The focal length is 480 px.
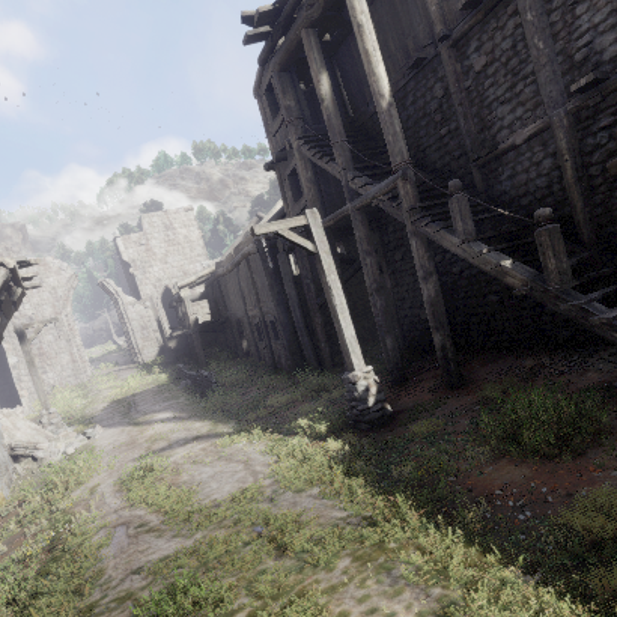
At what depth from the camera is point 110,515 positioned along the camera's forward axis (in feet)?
30.1

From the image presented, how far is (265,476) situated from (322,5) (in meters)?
11.2

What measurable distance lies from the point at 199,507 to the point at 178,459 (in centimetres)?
371

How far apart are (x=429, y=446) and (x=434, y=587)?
3.92 meters

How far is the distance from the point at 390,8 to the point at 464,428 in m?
11.2

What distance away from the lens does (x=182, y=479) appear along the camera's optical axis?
10.2 m

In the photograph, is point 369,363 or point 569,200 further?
point 369,363

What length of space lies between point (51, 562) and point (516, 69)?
1259 cm

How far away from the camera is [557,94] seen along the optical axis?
9.33 m

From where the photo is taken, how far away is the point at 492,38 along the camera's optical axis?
34.9ft

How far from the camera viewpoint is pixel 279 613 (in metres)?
4.64

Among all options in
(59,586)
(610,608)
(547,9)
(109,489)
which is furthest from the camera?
(109,489)

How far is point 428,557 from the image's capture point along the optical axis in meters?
4.72

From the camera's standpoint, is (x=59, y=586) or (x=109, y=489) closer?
(x=59, y=586)

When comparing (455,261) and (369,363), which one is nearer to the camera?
(455,261)

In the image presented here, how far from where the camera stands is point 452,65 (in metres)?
11.7

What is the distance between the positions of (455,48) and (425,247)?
15.9 feet

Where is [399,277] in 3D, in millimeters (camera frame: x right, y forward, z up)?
(3035, 15722, 946)

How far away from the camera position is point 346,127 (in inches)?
628

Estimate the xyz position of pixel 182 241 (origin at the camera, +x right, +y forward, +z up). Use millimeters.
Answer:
(-9927, 40019, 5171)

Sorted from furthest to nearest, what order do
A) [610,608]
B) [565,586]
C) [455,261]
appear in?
[455,261] > [565,586] > [610,608]

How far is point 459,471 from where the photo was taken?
6.80 metres

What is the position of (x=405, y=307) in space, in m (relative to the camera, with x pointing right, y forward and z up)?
(3.26, 15.78, -0.04)
